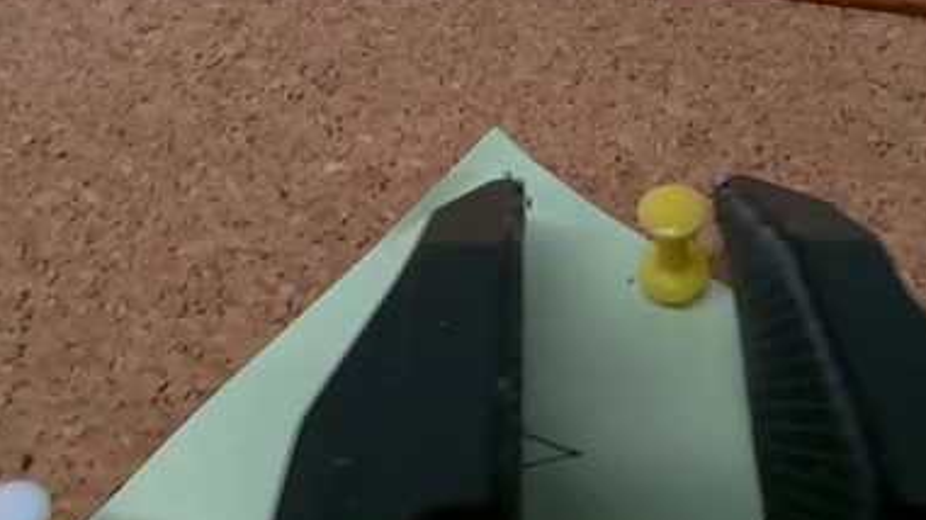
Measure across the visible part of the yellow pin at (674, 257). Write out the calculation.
True size ≈ 1.4 cm
Endpoints: (672, 183), (676, 307)
Size in pixels = √((676 - 672)² + (307 - 183)²) = 124 px
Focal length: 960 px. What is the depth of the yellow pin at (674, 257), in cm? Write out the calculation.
Distance from the camera = focal length × true size / size in pixels = 960 × 1.4 / 124 = 10.8 cm
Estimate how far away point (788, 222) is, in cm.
8.1
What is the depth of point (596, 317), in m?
0.103
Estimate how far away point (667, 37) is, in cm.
13.6
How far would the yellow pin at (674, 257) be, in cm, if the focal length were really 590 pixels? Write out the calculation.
Distance from the camera = focal length × true size / size in pixels = 590 × 1.4 / 124 = 6.7 cm
